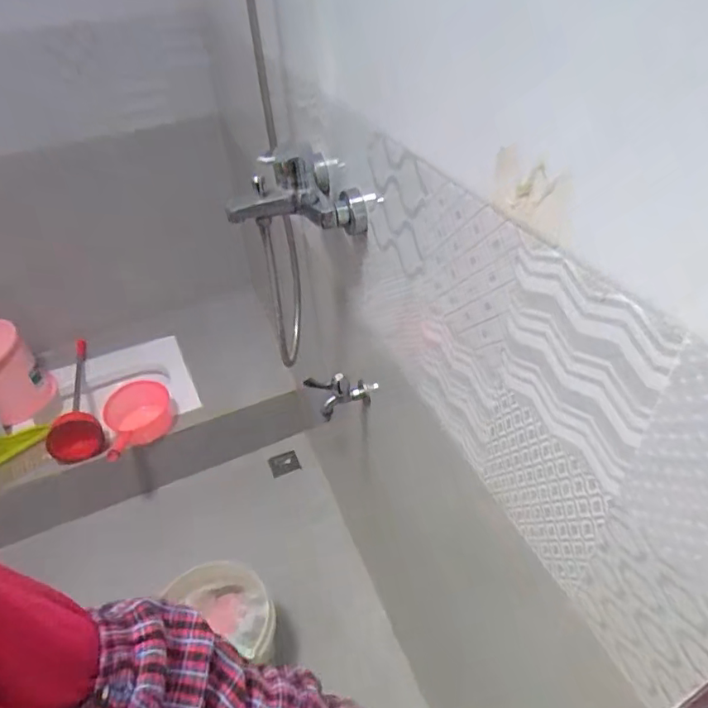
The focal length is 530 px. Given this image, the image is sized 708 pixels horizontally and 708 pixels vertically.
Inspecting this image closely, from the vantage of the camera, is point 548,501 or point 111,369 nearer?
point 548,501

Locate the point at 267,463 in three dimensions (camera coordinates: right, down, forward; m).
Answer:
(-0.278, 0.352, 1.699)

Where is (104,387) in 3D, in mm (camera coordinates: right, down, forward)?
(-809, 109, 1714)

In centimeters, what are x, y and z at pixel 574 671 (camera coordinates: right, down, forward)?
(57.3, 82.5, 137.3)

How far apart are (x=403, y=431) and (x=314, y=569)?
51.1 centimetres

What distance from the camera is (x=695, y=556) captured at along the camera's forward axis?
332mm

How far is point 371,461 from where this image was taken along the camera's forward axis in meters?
1.666

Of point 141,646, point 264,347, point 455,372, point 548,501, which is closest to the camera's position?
point 141,646

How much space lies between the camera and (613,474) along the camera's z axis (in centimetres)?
38.1

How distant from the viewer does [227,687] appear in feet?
1.169

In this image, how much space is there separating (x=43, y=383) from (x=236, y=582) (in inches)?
32.88

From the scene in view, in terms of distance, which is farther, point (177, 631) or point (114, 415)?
point (114, 415)

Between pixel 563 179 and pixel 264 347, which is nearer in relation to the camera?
pixel 563 179

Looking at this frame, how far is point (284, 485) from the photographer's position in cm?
170.0

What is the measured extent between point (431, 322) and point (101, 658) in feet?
1.381

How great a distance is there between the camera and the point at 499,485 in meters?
0.550

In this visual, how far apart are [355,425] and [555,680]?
0.862 m

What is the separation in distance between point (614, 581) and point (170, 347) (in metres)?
1.633

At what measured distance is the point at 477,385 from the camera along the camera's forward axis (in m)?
0.543

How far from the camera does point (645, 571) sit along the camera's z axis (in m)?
0.381

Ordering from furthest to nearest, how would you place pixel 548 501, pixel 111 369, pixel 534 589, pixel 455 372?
1. pixel 111 369
2. pixel 534 589
3. pixel 455 372
4. pixel 548 501

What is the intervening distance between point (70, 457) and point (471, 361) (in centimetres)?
128.8

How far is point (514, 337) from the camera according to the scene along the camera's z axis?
1.488 feet
